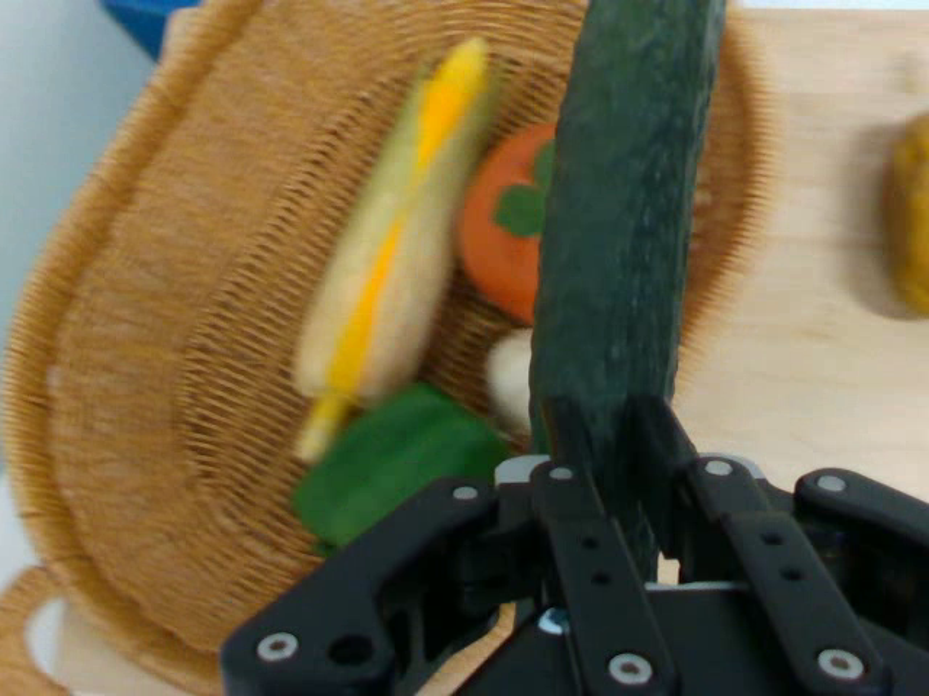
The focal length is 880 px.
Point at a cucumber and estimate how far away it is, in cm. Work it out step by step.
Pixel: (646, 57)
Edges: (540, 269), (684, 287)
Size in the image = sqrt((684 - 540)^2 + (287 - 269)^2) = 145 px
Actual size: about 3.3 cm
Depth = focal length * actual size / size in the image = 880 * 3.3 / 145 = 20.0 cm
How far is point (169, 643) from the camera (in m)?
0.360
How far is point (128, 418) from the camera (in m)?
0.418
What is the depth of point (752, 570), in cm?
11.2
